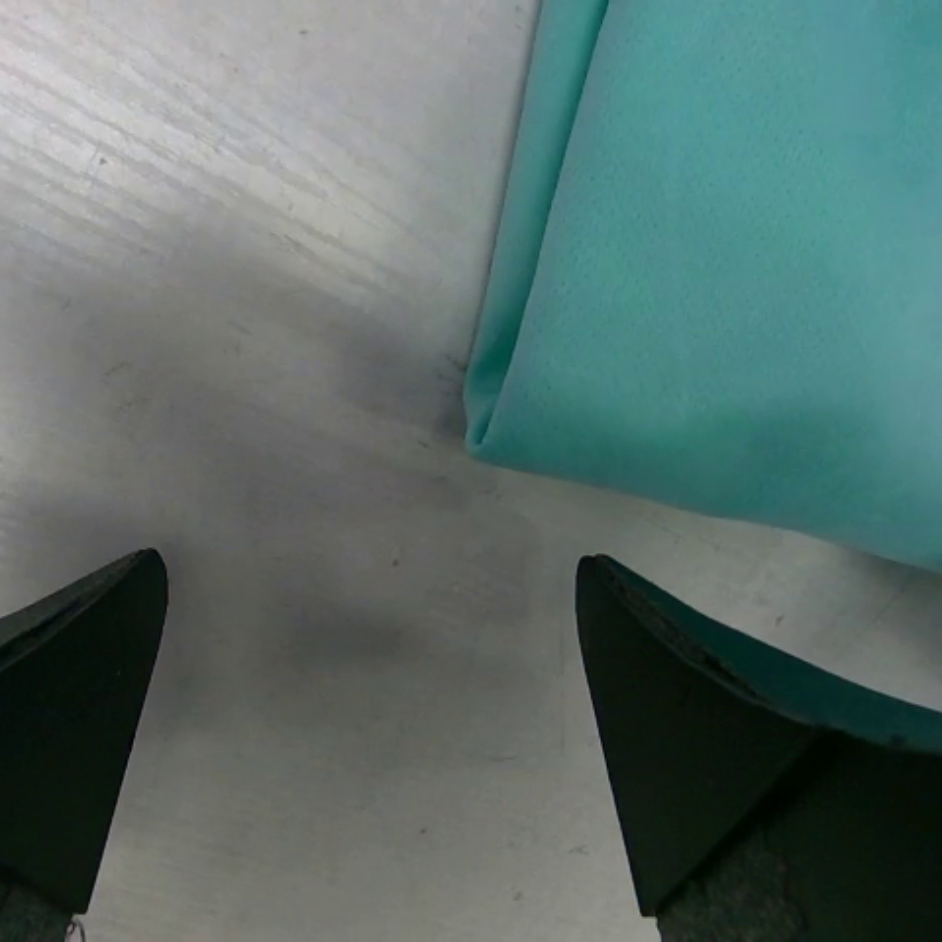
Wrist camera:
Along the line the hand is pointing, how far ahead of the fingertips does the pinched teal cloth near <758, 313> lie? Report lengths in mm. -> 33 millimeters forward.
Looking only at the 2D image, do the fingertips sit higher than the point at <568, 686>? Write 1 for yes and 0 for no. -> 1.
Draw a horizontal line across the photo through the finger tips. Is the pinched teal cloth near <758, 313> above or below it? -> Above.
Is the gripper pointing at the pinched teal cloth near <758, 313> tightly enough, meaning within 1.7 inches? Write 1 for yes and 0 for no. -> 0
